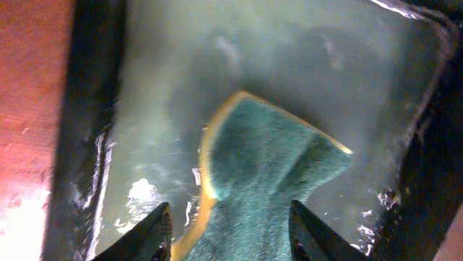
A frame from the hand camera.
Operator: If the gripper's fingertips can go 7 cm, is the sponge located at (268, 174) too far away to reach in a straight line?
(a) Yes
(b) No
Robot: b
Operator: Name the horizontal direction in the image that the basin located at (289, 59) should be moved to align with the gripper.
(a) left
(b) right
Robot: a
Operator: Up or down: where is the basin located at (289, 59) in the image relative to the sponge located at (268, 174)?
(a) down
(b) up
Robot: b
